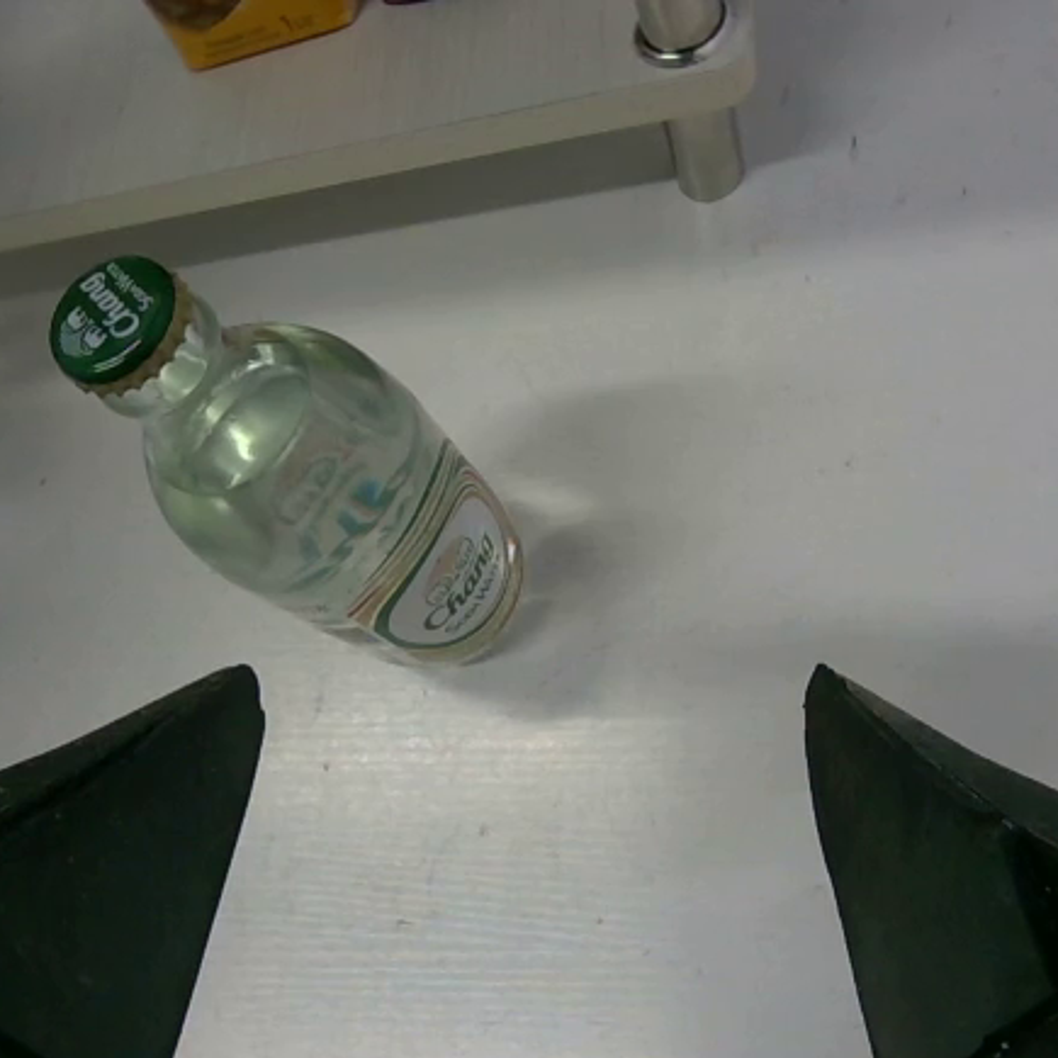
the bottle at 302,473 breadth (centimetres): 5.9
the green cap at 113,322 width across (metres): 0.026
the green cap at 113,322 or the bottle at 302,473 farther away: bottle
